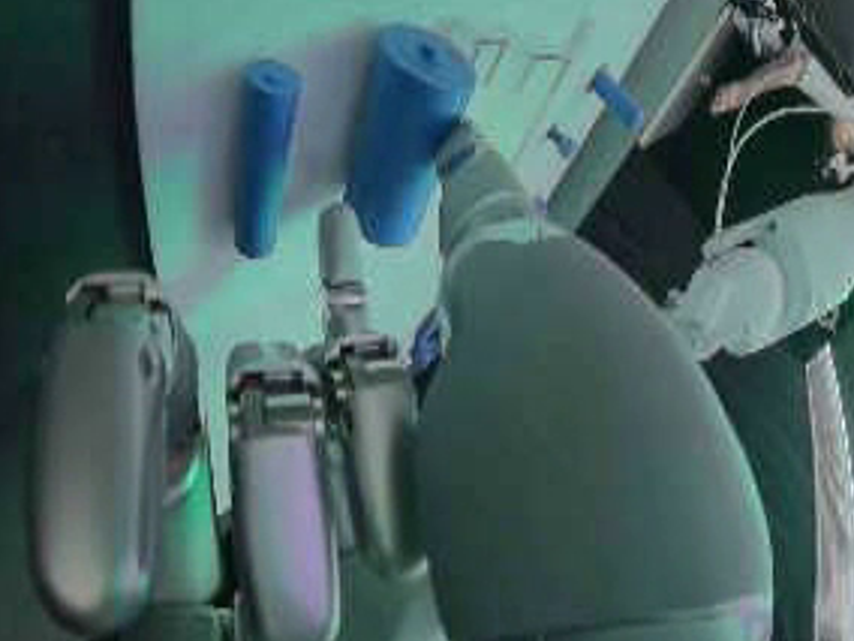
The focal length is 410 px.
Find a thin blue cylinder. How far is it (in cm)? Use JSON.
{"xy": [266, 157], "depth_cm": 10.1}
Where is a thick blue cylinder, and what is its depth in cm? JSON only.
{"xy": [404, 130], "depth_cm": 12.0}
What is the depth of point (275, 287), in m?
0.17
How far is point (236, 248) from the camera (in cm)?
13.4
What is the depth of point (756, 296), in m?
0.33
